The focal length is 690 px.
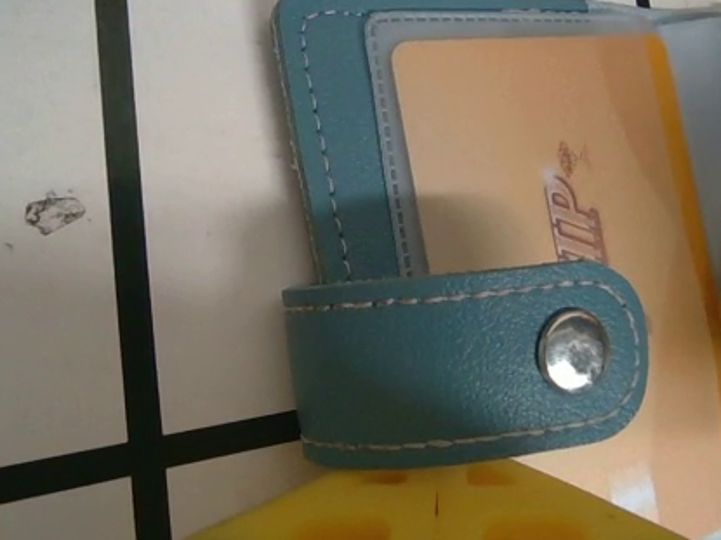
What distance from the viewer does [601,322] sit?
7.9 centimetres

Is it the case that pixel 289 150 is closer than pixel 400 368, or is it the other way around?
pixel 400 368

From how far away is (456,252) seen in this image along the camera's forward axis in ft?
0.318

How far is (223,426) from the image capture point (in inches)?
3.56

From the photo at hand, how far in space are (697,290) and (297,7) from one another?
0.263 feet

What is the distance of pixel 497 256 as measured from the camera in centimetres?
9.9

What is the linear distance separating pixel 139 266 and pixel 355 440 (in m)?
0.034

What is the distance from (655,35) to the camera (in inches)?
4.60

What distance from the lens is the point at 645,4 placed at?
13.0cm

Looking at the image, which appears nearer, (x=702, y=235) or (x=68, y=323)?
(x=68, y=323)

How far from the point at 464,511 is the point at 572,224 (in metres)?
0.050

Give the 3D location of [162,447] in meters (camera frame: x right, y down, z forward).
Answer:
(-0.024, 0.021, 0.087)

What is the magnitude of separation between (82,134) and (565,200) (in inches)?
2.70

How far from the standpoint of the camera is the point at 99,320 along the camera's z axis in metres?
0.086

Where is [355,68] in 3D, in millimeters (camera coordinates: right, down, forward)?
(-1, -28, 96)

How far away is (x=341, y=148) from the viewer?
9.4 centimetres

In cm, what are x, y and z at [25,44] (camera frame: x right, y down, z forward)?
(-4.0, -2.7, 8.5)

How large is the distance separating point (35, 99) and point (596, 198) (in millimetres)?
80

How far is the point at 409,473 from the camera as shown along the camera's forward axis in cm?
8.2
